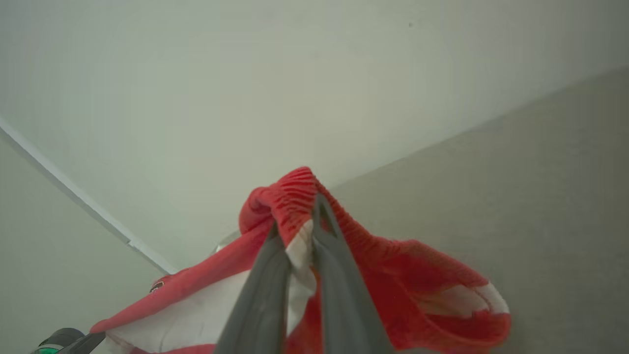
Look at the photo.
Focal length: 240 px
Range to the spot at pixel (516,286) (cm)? 19.6
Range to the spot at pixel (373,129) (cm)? 57.3
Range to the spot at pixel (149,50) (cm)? 60.5
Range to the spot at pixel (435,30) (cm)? 43.9
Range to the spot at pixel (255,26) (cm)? 54.1
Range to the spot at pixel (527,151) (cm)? 30.8
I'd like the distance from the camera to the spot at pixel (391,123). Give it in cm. 55.1
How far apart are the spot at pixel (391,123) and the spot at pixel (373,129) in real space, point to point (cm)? 4.4
